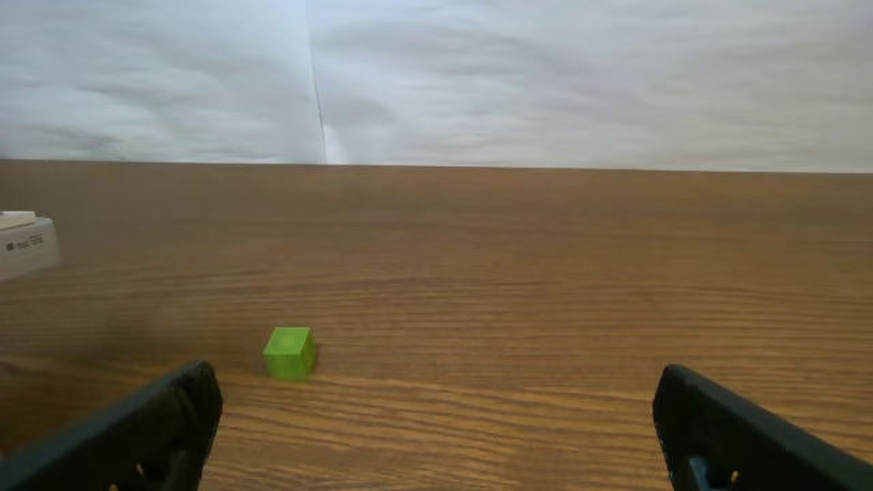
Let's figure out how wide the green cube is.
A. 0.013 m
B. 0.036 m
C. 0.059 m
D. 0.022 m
B.
